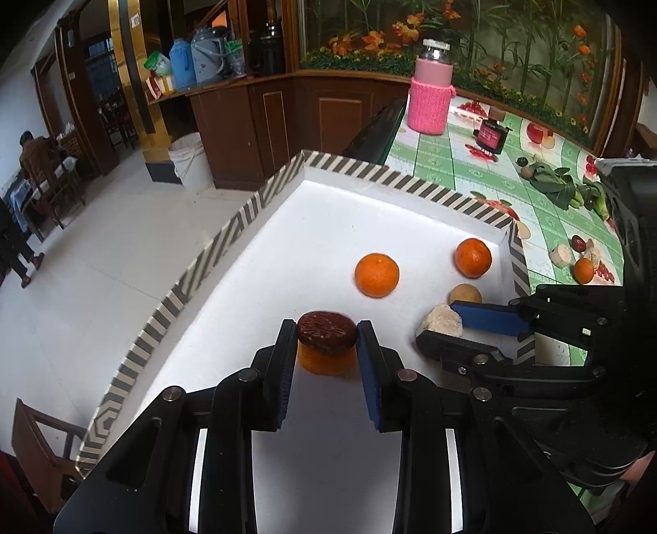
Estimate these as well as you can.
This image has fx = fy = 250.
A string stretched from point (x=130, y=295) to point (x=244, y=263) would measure 133.4 cm.
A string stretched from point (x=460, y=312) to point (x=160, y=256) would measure 149.3 cm.
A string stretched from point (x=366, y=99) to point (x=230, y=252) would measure 122.9 cm.
